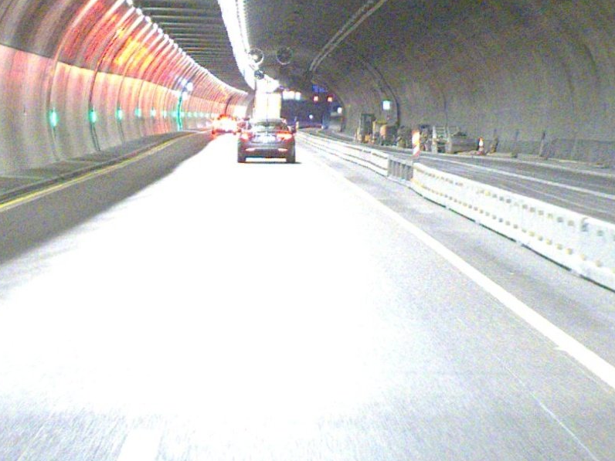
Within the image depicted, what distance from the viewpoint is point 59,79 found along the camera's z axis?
72556mm

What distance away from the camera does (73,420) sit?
1306 cm

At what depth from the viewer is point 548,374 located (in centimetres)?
1554

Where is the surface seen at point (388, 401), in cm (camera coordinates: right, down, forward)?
(43, 90, 1404)

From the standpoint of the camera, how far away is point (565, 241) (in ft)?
90.2

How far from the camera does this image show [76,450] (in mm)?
11896

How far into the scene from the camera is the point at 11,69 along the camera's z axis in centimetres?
5934

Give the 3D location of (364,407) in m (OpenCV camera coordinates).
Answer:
(0.30, 0.92, 13.86)

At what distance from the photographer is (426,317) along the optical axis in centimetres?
1958

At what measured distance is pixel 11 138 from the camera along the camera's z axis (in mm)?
59368

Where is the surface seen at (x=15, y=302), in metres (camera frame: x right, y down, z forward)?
(-2.30, 0.56, 20.86)

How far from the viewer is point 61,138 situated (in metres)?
72.5
